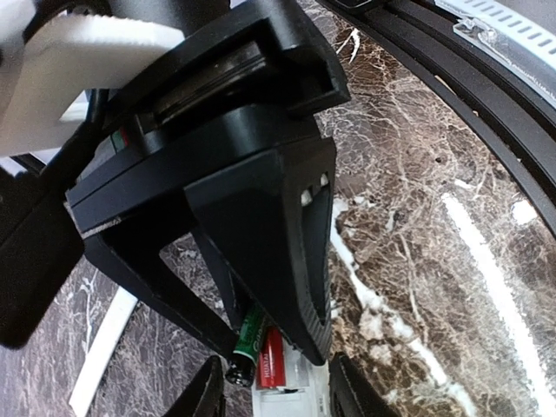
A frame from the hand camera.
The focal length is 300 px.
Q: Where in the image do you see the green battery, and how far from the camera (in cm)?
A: (250,341), 10.1cm
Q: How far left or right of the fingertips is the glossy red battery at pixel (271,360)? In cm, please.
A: 0.2cm left.
